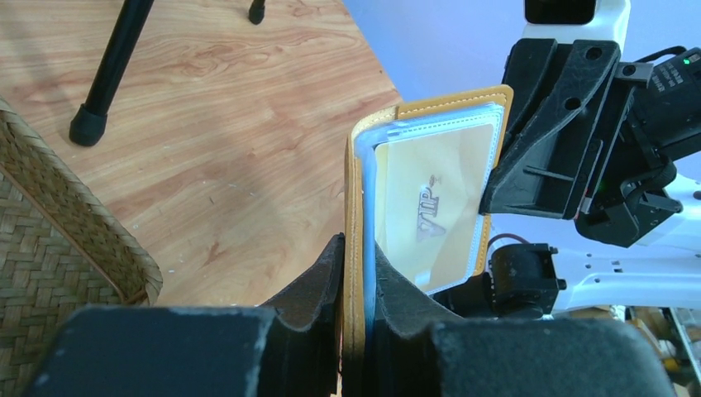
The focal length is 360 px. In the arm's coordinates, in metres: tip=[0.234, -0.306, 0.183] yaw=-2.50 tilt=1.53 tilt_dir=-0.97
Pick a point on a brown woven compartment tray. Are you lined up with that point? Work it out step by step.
Brown woven compartment tray: at (76, 264)
Going straight down, the gripper lands at: (353, 243)
Error right in the image ≈ -0.077 m
Error up in the image ≈ 0.022 m (as if seen from straight overhead; perspective puts the point's pixel below the landing spot)
Image right, in the arm's axes = (cos(yaw), sin(yaw)) = (cos(-2.50), sin(-2.50)) = (-0.801, -0.598)
Image up, in the arm's axes = (-sin(yaw), cos(yaw)) = (0.598, -0.801)
Move = error right * image right + error up * image up = -0.077 * (-0.801, -0.598) + 0.022 * (0.598, -0.801) = (0.075, 0.028) m
Goal = tip + move = (0.234, -0.306) + (0.075, 0.028) = (0.309, -0.278) m
Distance to move = sqrt(0.075^2 + 0.028^2) = 0.080 m
Lined up (within 0.02 m)? 0.080 >= 0.02, so no
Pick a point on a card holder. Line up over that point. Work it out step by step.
Card holder: at (424, 145)
Going straight down, the gripper lands at: (353, 243)
Error right in the image ≈ -0.004 m
Error up in the image ≈ 0.023 m
Image right, in the arm's axes = (cos(yaw), sin(yaw)) = (cos(-2.50), sin(-2.50)) = (-0.801, -0.598)
Image up, in the arm's axes = (-sin(yaw), cos(yaw)) = (0.598, -0.801)
Move = error right * image right + error up * image up = -0.004 * (-0.801, -0.598) + 0.023 * (0.598, -0.801) = (0.017, -0.016) m
Goal = tip + move = (0.234, -0.306) + (0.017, -0.016) = (0.251, -0.322) m
Distance to move = sqrt(0.017^2 + (-0.016)^2) = 0.023 m
Lined up before the move (within 0.02 m)? 0.023 >= 0.02, so no
